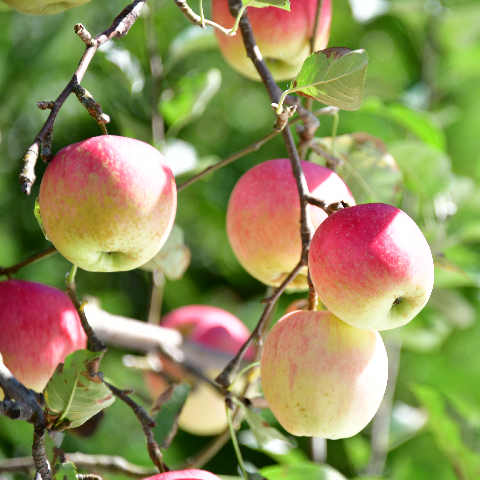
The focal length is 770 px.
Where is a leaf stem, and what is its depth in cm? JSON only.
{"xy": [334, 129], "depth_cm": 51.2}
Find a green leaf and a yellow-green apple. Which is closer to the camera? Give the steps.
Green leaf: at (365, 167), depth ≈ 53.8 cm
Yellow-green apple: at (108, 202), depth ≈ 37.5 cm
Compare the depths: 37.5 < 53.8
Answer: yellow-green apple
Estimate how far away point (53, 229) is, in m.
0.38
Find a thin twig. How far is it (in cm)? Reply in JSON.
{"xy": [145, 426], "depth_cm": 41.8}
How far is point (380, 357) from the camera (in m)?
0.40
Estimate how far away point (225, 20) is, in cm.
53.2
